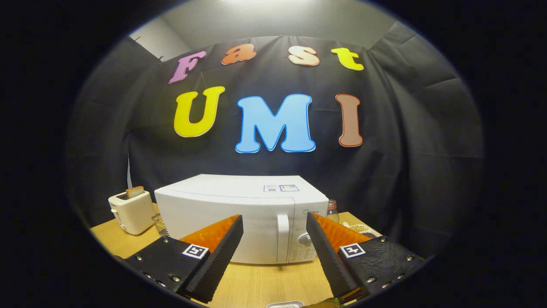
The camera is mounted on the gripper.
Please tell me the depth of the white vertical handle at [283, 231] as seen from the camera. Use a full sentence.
The white vertical handle at [283, 231] lies at roughly 0.235 metres from the camera.

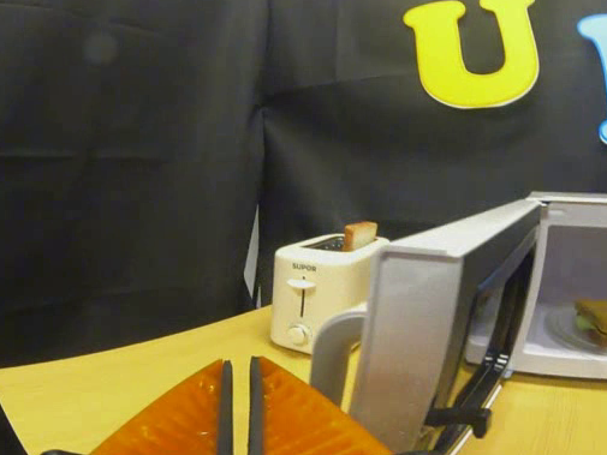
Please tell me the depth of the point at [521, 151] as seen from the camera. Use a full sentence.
The point at [521, 151] lies at roughly 0.671 metres from the camera.

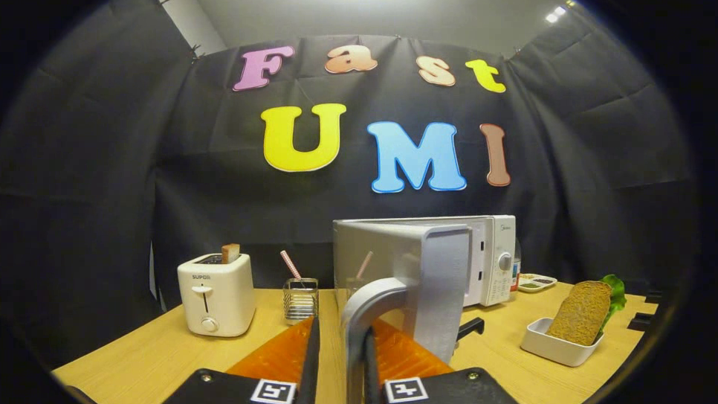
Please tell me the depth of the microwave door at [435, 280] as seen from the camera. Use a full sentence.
The microwave door at [435, 280] lies at roughly 0.124 metres from the camera.

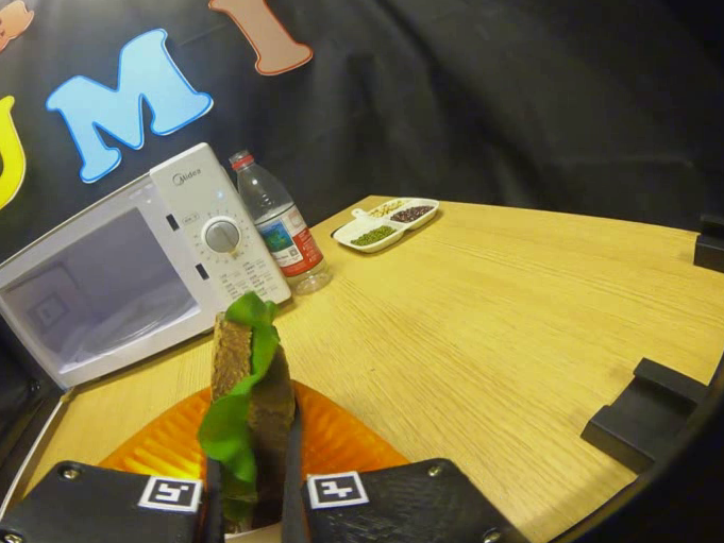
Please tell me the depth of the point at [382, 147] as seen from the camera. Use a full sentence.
The point at [382, 147] lies at roughly 0.774 metres from the camera.

